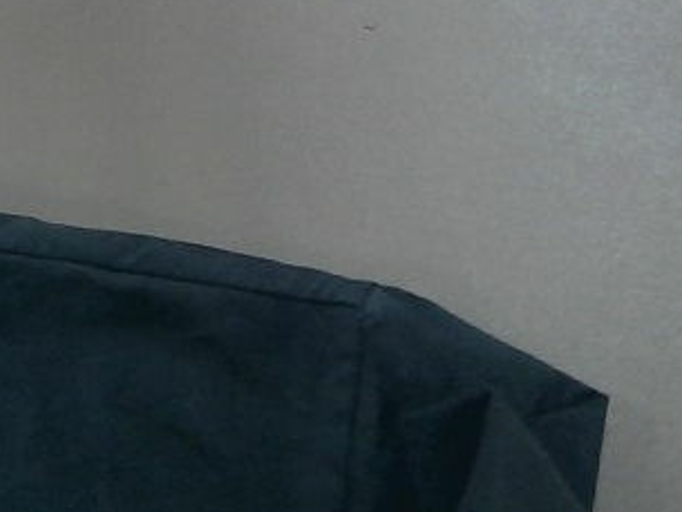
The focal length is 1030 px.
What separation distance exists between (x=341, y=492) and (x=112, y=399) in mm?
70

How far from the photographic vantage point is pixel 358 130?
30.5cm

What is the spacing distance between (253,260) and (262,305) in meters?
0.015

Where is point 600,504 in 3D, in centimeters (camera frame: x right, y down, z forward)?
(6.3, 6.0, 25.4)

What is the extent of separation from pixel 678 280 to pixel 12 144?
8.04 inches

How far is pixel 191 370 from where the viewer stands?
282 millimetres

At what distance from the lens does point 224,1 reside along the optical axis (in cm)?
33.2

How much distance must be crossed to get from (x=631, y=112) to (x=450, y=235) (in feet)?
0.203

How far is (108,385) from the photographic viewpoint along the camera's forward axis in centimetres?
28.5

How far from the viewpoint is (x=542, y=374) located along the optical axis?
0.873 ft

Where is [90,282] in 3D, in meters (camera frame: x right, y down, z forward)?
(-0.072, 0.008, 0.294)

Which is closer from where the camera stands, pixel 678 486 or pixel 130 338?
pixel 678 486

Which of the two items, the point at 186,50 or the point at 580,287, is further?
the point at 186,50

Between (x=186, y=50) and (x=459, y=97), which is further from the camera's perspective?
(x=186, y=50)

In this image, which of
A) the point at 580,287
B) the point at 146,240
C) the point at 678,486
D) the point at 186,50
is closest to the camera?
the point at 678,486

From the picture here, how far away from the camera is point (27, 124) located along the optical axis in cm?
32.8

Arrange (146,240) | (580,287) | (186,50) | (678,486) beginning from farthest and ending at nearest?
(186,50), (146,240), (580,287), (678,486)

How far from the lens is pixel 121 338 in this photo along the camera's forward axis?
0.949ft

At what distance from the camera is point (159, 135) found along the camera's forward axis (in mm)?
318

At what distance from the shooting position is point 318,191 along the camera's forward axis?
300 millimetres

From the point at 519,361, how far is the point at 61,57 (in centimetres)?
17.9

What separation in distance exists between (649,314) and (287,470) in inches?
3.99

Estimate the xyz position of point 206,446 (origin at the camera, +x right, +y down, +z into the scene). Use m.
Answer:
(-0.035, 0.050, 0.274)
